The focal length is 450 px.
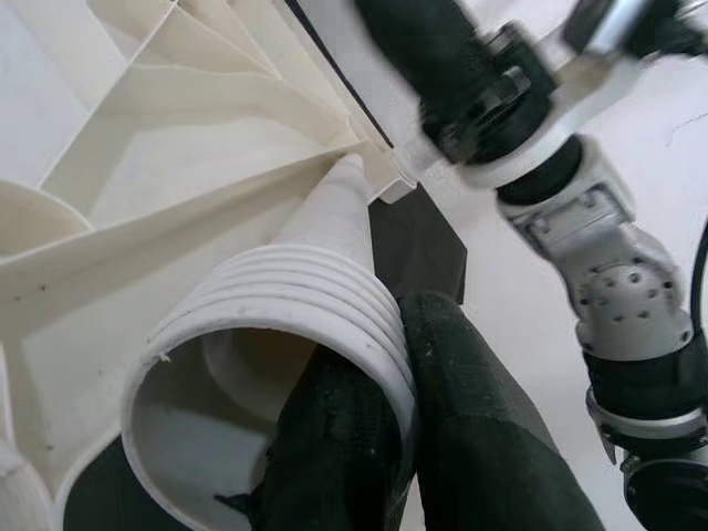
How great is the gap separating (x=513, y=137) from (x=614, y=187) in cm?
6.5

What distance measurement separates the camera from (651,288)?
221 mm

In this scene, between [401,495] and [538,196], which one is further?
[538,196]

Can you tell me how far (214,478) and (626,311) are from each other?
227 mm

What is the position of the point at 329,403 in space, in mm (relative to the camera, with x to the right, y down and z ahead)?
(-3, 18, 59)

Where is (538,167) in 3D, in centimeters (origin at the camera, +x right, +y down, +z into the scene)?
(8.6, -4.8, 20.7)

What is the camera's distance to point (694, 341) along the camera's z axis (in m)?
0.231

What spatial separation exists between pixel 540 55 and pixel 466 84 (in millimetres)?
35

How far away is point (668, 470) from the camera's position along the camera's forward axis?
0.254 m

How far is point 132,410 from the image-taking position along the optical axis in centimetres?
6.7

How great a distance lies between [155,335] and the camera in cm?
6.3

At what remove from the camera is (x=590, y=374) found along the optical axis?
0.897 feet

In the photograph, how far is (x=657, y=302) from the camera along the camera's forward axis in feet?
0.732

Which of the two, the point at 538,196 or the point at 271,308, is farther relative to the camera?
the point at 538,196

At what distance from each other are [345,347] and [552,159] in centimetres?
18.3

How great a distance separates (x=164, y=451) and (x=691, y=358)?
0.262m

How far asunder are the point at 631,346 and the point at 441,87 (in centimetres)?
17.2

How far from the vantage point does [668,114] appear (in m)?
0.626

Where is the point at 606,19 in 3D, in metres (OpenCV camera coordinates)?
(0.099, -0.098, 0.171)

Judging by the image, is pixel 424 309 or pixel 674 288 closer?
pixel 424 309

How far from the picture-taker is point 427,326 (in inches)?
2.96

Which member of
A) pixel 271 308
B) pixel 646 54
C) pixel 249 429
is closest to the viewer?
pixel 271 308

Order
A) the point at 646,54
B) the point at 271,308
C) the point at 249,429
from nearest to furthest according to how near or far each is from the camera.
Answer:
the point at 271,308
the point at 249,429
the point at 646,54
